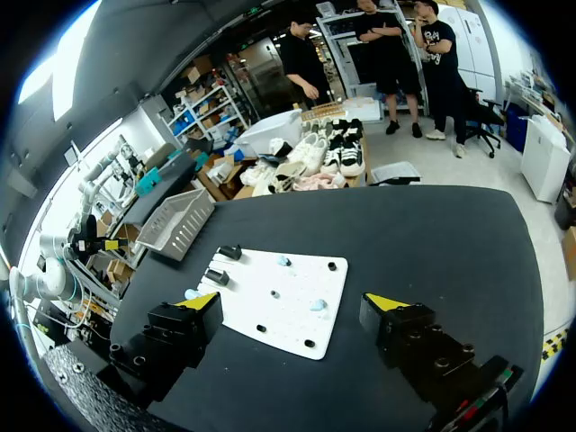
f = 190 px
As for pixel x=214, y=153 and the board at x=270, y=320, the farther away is pixel x=214, y=153.
